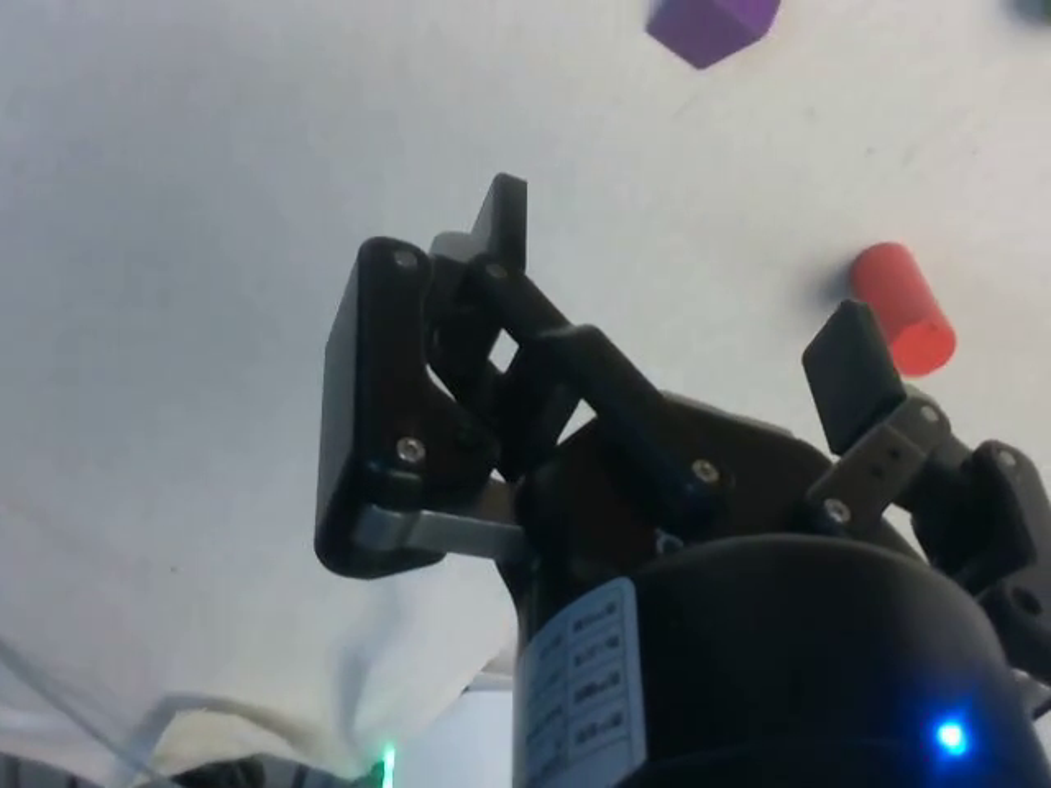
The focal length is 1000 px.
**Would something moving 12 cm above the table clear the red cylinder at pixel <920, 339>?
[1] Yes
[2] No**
1

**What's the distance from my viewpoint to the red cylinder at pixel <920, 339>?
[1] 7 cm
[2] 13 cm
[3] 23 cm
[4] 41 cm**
4

